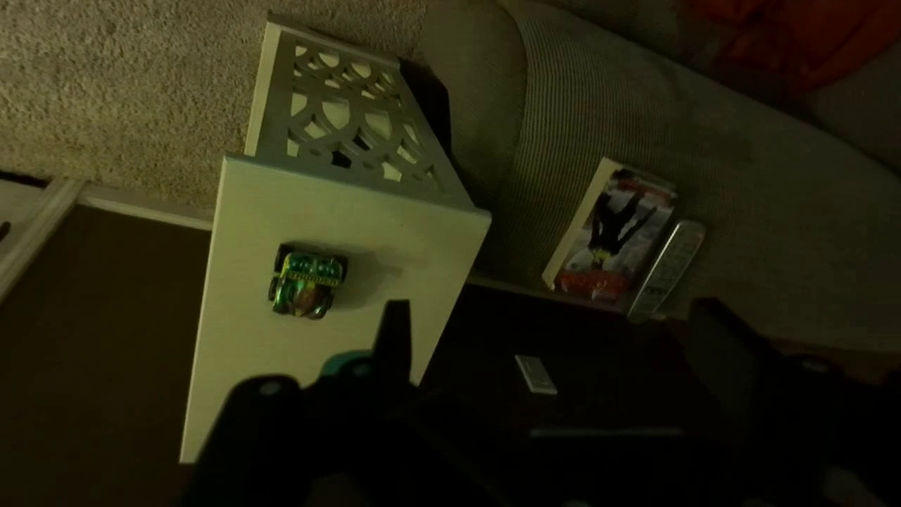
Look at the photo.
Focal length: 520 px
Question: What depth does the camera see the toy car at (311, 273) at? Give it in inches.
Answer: Looks like 18.6 inches.

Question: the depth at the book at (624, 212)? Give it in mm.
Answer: I'd say 612 millimetres.

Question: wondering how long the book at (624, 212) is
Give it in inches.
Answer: It measures roughly 6.8 inches.

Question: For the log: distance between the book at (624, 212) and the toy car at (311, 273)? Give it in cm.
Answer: 36.6 centimetres or so.

